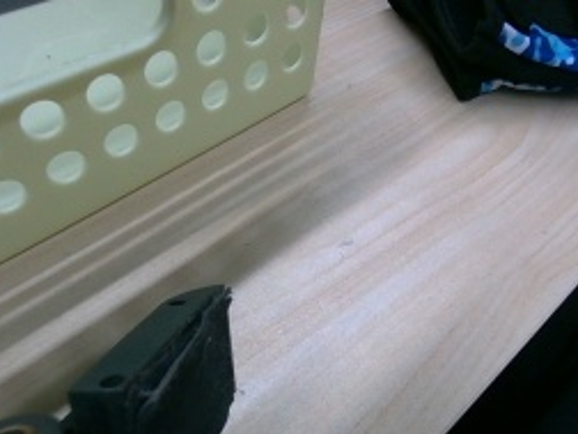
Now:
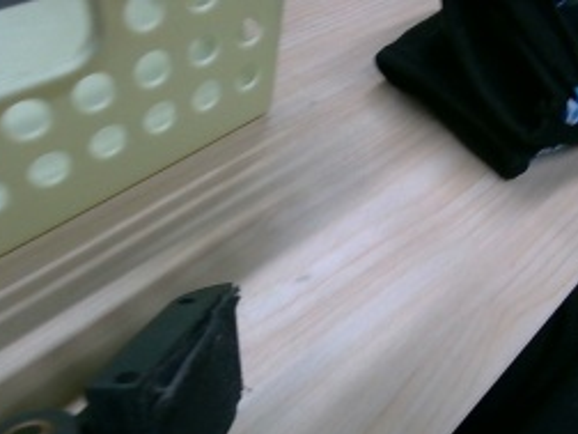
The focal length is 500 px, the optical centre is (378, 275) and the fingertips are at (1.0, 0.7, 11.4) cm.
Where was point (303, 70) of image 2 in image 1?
[342, 54]
